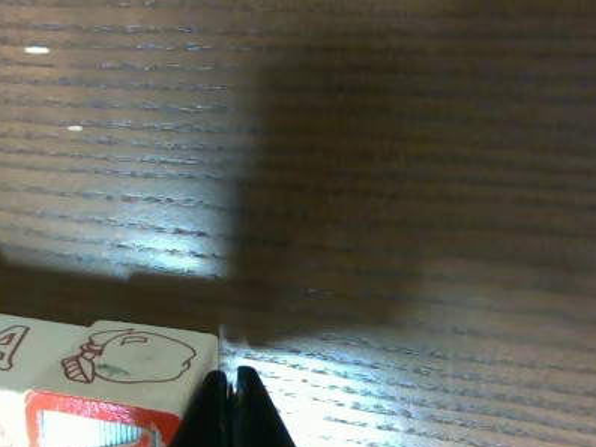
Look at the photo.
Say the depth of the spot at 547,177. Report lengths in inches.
Approx. 3.8 inches
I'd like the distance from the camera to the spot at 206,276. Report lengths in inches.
Approx. 4.1 inches
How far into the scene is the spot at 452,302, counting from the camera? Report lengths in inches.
Approx. 4.0 inches
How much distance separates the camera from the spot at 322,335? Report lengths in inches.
Approx. 4.1 inches
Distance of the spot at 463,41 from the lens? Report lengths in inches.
Approx. 3.6 inches
